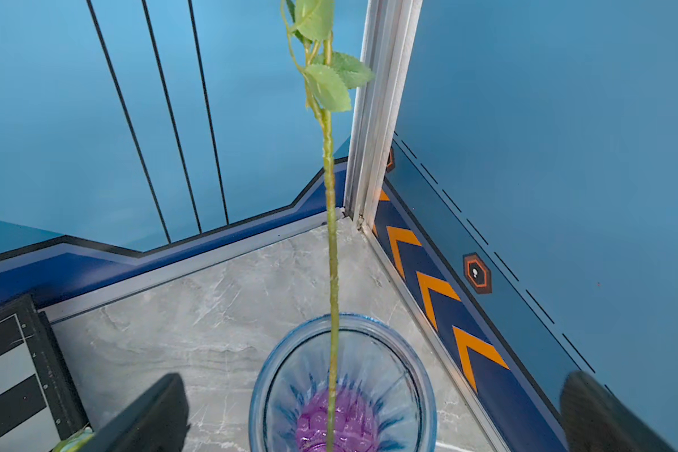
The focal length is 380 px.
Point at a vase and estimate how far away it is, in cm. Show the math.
Position in the image: (387, 416)
Edge pixels: (249, 418), (436, 418)
Size in the image = 436 - 249 = 187 px
Actual size ~ 10.1 cm
Distance from the camera = focal length * actual size / size in the image = 380 * 10.1 / 187 = 20.5 cm
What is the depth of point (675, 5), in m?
0.215
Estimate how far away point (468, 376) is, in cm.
48.3
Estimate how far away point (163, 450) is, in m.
0.085
